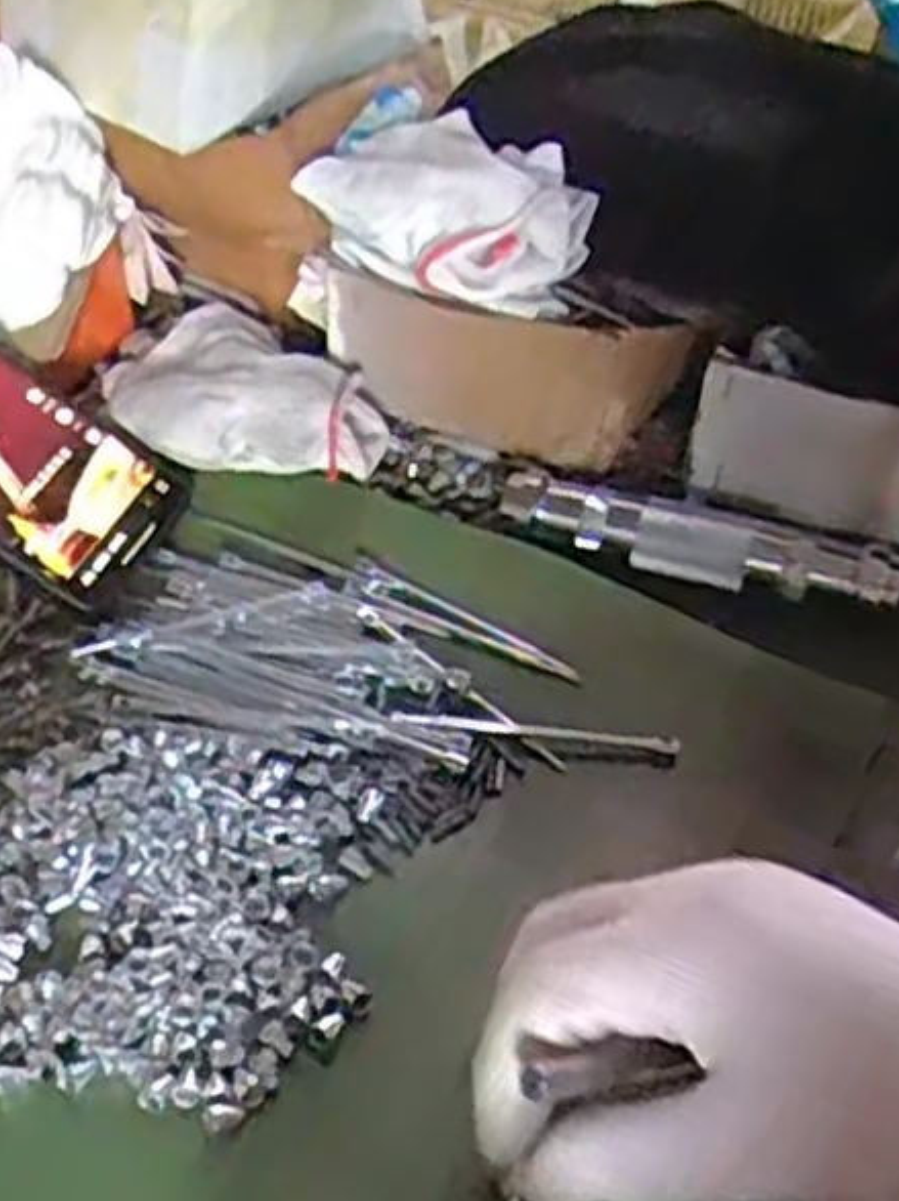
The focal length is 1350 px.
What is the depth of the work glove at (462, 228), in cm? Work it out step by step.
Edges: (304, 166), (581, 267)
Actual span ≈ 11.2 cm
Span in the image = √((581 - 304)² + (267 - 166)²) = 295 px
Depth = focal length × actual span / span in the image = 1350 × 11.2 / 295 = 51.3 cm
